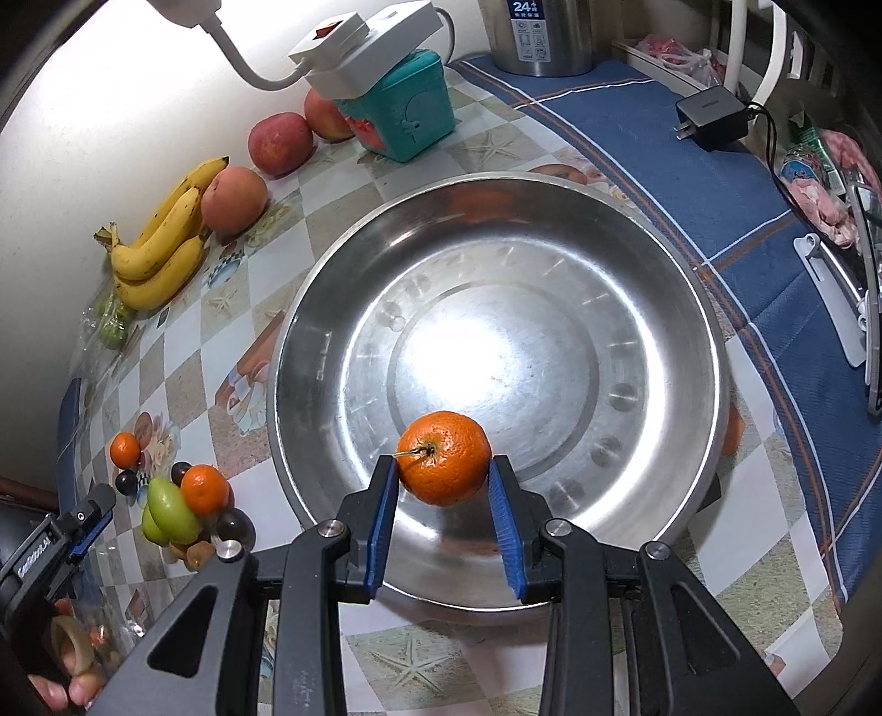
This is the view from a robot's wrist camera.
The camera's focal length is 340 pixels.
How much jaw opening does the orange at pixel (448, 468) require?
~3.4 cm
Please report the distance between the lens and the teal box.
~20.1 cm
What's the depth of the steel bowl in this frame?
~18.2 cm
